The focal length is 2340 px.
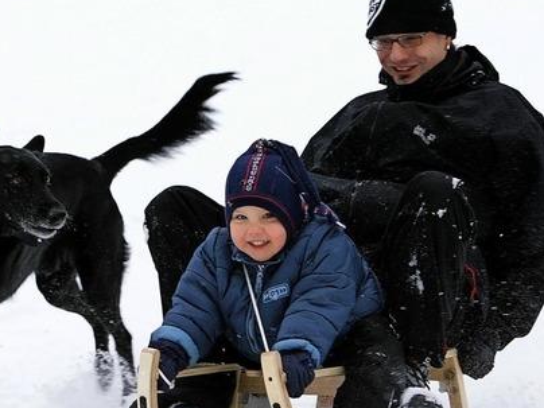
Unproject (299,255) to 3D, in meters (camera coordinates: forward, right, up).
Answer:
(5.72, 0.07, -0.13)

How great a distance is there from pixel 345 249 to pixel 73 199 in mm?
3547

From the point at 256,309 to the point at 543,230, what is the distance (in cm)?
111

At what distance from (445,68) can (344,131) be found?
1.17 ft

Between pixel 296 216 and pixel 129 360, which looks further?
pixel 129 360

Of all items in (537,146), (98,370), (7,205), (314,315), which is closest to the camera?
(314,315)

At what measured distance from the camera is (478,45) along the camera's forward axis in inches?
852

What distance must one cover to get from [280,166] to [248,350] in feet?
1.60

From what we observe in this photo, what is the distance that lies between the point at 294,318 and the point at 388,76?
184 cm

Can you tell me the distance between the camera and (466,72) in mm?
6933

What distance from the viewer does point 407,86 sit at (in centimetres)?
696

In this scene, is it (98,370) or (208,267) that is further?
(98,370)

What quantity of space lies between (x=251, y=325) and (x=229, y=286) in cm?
12

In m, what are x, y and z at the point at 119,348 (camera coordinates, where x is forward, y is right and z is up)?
(9.59, -0.63, -0.59)

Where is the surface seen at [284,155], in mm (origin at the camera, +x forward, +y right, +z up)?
(5823, 32, 121)

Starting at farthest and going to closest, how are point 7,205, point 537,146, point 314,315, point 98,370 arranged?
point 98,370 → point 7,205 → point 537,146 → point 314,315

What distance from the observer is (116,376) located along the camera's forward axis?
933 cm

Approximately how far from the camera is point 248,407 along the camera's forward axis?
6411mm

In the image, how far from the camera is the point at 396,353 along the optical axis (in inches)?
221

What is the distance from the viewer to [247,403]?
628 centimetres

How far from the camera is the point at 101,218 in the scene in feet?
30.8

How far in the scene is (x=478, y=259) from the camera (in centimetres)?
642
